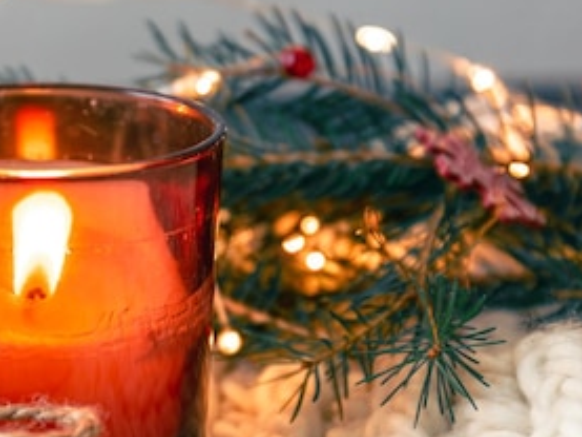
(1) I'm curious how long the candle flame at 40,242 is. Answer in a sentence.
Solution: Physically, the candle flame at 40,242 is about 0.8 inches in length.
(2) How wide is the candle flame at 40,242, so I know how far to open the claw? Answer in a sentence.
Solution: To grasp the candle flame at 40,242, the gripper must open about 0.4 inches.
(3) Report the point-to-point distance between the glass jar rim at 36,167 and the candle flame at 40,242. Answer in a sentence.
Solution: The actual distance between the glass jar rim at 36,167 and the candle flame at 40,242 is close to 2.2 inches.
